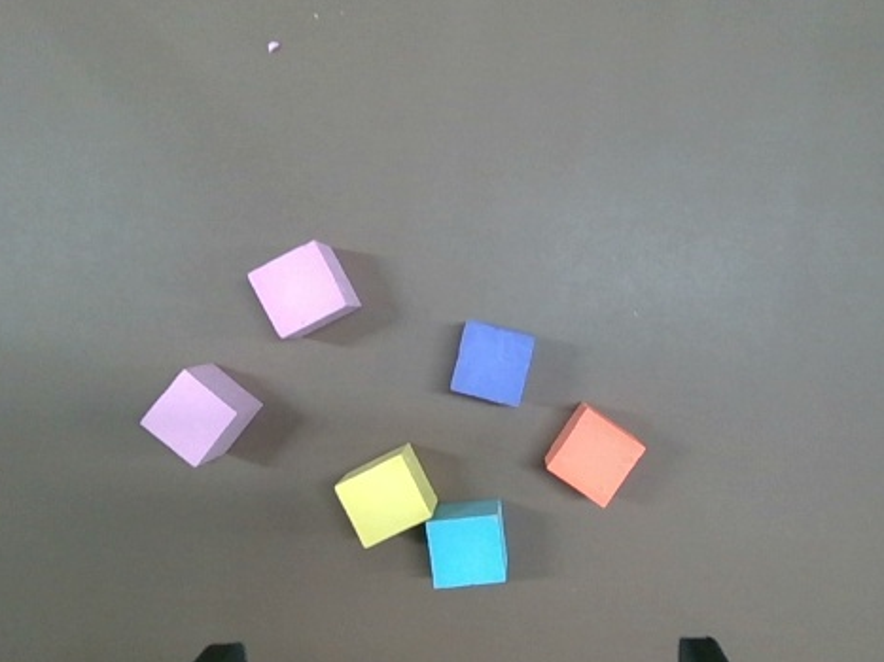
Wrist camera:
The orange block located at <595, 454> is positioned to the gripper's right.
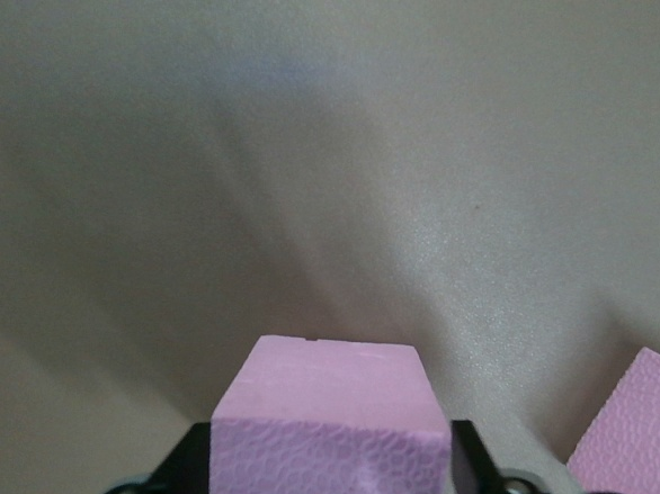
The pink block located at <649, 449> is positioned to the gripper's right.
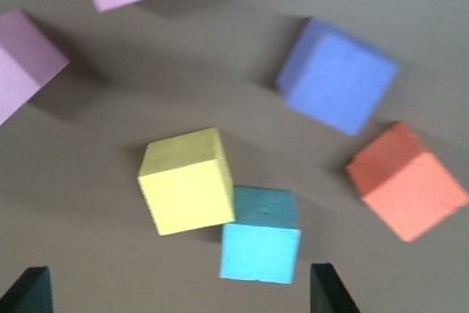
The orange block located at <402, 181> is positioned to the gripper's right.
